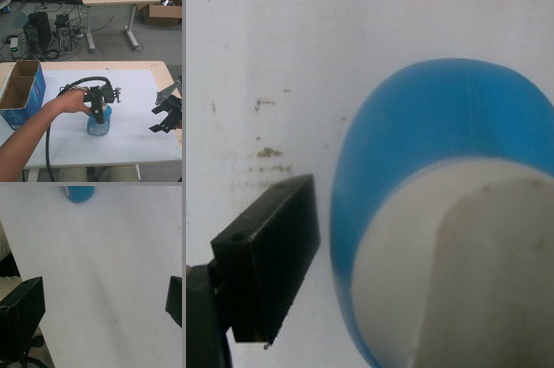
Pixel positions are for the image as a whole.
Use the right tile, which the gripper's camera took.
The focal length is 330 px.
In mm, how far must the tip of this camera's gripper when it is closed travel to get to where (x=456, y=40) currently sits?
144

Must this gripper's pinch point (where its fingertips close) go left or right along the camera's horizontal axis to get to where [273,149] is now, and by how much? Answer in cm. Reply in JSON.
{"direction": "left", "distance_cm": 8.6}

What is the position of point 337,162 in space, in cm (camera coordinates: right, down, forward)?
(-2.2, -1.5, 23.1)

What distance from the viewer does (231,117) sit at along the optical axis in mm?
236

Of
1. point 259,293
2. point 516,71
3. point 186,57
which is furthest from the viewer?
point 186,57

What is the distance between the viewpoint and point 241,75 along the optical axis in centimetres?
23.1

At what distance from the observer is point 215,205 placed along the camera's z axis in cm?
24.7

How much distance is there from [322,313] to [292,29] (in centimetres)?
19.8

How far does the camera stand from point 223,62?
0.757 ft

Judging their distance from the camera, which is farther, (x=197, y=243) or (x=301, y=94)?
(x=197, y=243)

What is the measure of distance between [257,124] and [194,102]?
45 millimetres

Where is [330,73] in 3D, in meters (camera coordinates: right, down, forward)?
(-0.025, -0.073, 0.223)

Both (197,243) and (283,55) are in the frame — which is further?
(197,243)

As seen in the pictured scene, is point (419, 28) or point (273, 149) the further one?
point (273, 149)

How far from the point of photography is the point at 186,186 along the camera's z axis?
0.247 meters

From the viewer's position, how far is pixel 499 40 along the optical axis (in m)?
0.206

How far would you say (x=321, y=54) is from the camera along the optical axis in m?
0.222

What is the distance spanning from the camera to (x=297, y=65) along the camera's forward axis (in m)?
0.225

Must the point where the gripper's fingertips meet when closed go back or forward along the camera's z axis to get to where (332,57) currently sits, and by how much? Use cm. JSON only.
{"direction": "forward", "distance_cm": 10.9}

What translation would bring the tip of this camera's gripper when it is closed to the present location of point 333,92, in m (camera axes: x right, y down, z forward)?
(-0.045, -0.068, 0.113)

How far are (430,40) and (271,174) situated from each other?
0.457ft

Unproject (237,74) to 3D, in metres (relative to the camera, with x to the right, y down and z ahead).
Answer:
(-0.087, -0.073, 0.231)

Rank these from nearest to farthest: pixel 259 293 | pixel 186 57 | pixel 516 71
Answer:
pixel 259 293, pixel 516 71, pixel 186 57

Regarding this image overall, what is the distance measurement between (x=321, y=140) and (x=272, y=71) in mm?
55

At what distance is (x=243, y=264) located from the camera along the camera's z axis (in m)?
0.074

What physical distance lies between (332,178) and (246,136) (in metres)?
0.065

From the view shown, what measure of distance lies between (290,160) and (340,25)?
94 millimetres
